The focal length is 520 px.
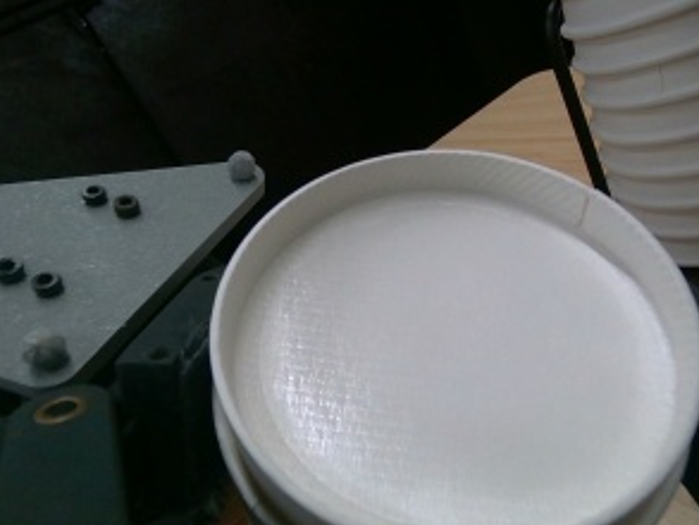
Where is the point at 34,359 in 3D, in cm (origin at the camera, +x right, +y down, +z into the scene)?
(-4.7, 1.4, 8.0)

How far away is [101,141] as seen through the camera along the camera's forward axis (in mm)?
1067

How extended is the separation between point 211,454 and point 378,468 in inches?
1.05

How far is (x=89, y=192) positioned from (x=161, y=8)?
3.645 ft

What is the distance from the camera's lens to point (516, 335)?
85mm

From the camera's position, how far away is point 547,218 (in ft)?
0.267

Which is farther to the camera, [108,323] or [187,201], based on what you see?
[187,201]

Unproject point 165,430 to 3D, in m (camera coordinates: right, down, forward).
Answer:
(-0.024, 0.022, 0.069)

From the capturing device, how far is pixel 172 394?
0.067 meters

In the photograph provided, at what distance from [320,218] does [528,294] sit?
36 mm

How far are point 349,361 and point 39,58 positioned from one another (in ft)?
3.777

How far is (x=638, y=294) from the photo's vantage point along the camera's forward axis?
0.073 m

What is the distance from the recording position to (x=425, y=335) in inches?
2.79

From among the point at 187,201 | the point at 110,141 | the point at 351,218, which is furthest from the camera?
the point at 110,141

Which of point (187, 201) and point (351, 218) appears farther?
point (187, 201)

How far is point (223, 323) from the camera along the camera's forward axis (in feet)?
0.216

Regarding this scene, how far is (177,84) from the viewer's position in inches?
43.19
